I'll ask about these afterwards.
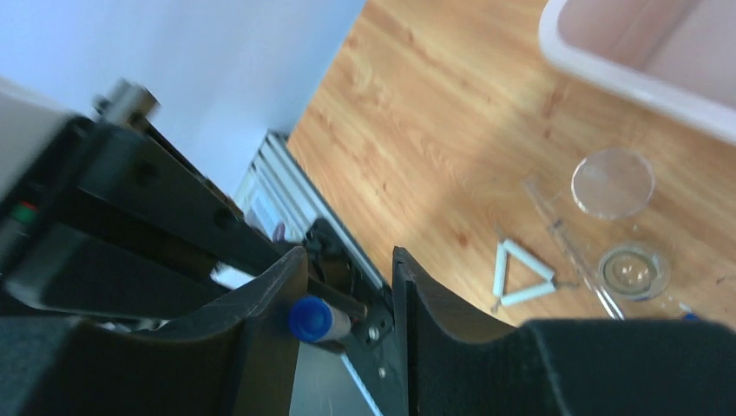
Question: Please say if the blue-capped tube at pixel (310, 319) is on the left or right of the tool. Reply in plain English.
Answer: Going by the photo, left.

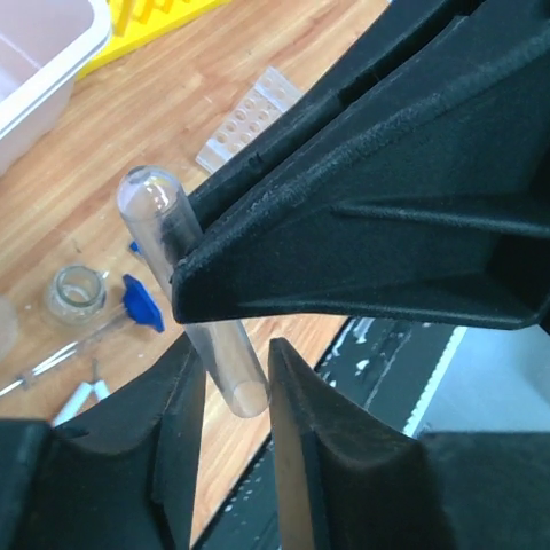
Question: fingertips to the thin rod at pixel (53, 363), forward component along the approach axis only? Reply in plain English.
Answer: Looks like 12.3 centimetres.

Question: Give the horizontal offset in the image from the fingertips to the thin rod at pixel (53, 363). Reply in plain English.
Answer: Best guess: 15.3 centimetres to the left.

